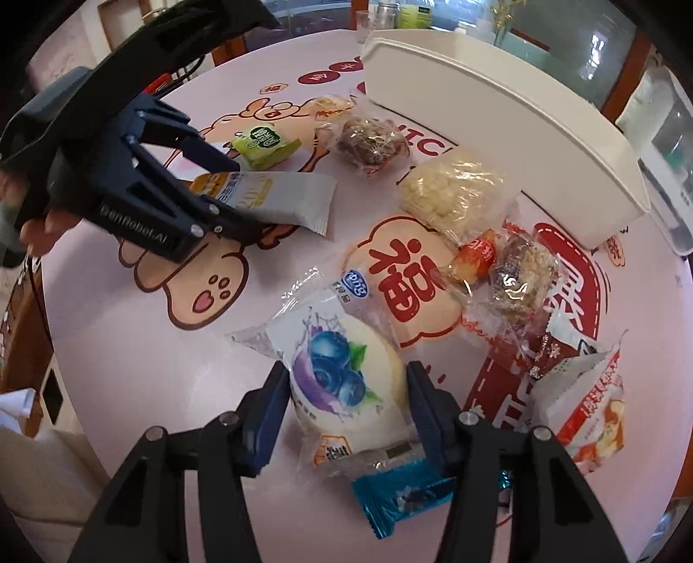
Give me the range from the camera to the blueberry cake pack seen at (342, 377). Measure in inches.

About 3.9 in.

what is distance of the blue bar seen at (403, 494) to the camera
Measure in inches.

About 3.8 in.

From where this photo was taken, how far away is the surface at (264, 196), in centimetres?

About 16.1 cm.

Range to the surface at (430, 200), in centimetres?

About 15.4 cm.

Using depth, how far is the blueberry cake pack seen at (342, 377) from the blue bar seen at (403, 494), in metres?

About 0.066 m.

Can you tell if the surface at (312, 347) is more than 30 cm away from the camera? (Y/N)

N.

